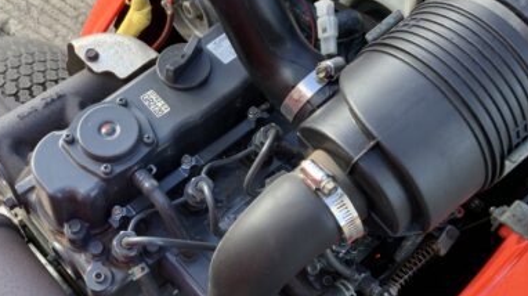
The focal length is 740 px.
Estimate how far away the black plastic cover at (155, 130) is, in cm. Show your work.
Edges: (40, 205), (238, 60)
Actual size ~ 21.0 cm
Size in pixels = sqrt((238 - 40)**2 + (205 - 60)**2) = 245 px
Distance from the camera = focal length * actual size / size in pixels = 740 * 21.0 / 245 = 63.4 cm
